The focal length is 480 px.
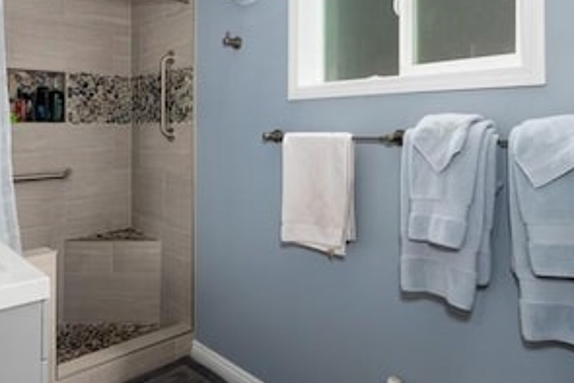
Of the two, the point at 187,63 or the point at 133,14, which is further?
the point at 133,14

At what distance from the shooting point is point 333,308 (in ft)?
6.04

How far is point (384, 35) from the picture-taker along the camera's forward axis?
166 centimetres

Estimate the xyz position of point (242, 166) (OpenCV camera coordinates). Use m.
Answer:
(-0.19, -0.13, 2.19)

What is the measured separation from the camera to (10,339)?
49.7 inches

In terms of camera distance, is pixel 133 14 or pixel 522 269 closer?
pixel 522 269

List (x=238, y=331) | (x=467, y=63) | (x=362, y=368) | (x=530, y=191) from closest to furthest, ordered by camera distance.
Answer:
(x=530, y=191) → (x=467, y=63) → (x=362, y=368) → (x=238, y=331)

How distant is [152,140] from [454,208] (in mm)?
2013

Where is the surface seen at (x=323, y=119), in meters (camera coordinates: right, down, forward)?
(0.15, -0.28, 1.78)

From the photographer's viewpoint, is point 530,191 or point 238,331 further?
point 238,331

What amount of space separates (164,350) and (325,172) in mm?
1399

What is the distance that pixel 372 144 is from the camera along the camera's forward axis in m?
1.63

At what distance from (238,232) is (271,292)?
1.07ft

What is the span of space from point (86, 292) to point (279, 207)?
1487 millimetres

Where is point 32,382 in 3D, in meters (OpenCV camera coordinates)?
(-0.63, 0.46, 1.29)

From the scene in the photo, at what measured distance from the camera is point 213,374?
2425 millimetres

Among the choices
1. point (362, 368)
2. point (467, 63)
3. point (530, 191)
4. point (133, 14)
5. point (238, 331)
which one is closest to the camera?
point (530, 191)

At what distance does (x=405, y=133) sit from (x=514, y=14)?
460mm

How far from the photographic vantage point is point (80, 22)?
2781mm

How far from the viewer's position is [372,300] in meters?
1.69

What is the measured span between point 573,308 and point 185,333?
1.91 meters

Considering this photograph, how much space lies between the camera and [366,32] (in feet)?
5.68

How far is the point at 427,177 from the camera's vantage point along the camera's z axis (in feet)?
4.49
